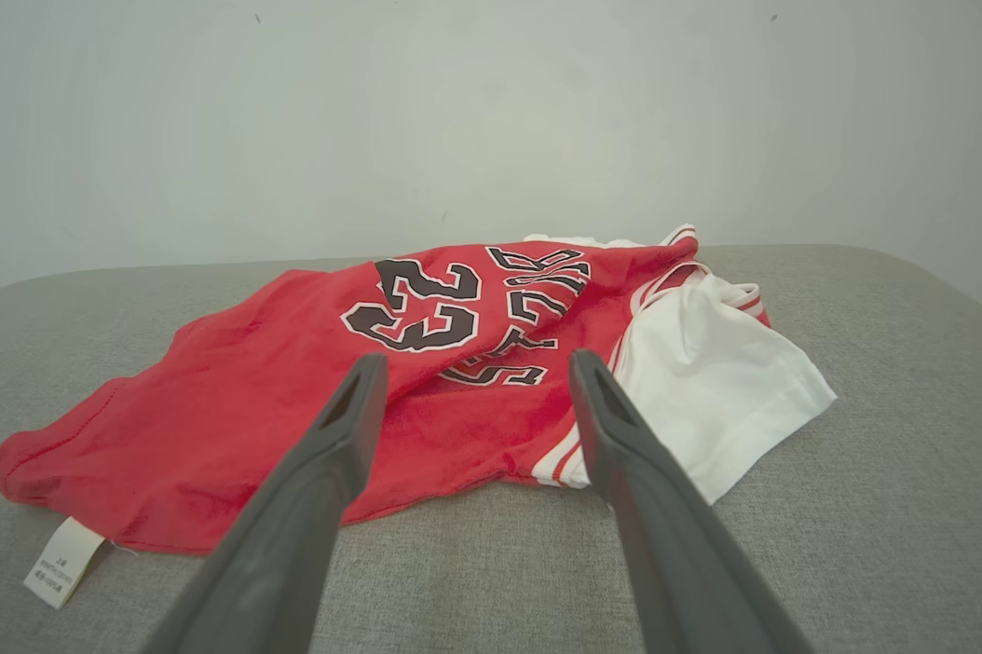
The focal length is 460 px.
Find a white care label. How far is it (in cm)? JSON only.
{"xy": [52, 580], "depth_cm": 19.6}
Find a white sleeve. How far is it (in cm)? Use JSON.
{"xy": [723, 385], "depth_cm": 22.0}
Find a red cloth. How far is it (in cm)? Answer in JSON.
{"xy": [152, 461], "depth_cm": 23.2}
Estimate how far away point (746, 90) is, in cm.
52.4
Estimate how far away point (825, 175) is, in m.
0.565
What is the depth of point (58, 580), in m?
0.195
